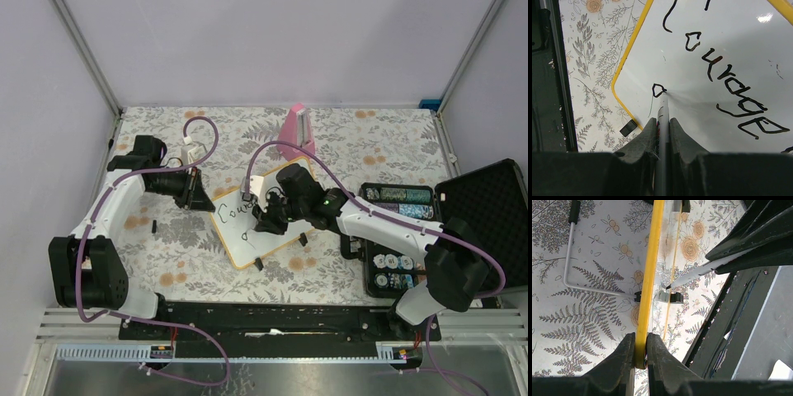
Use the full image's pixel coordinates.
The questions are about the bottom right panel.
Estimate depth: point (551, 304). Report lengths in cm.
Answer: About 25.6 centimetres from the camera.
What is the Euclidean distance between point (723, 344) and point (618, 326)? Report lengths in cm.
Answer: About 23.8 centimetres.
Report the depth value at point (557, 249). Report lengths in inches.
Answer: It's roughly 10.3 inches from the lens.
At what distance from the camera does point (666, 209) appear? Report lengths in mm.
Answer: The depth is 148 millimetres.
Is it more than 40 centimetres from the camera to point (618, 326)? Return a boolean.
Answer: False
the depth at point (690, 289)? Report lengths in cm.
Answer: Maybe 39.7 centimetres.
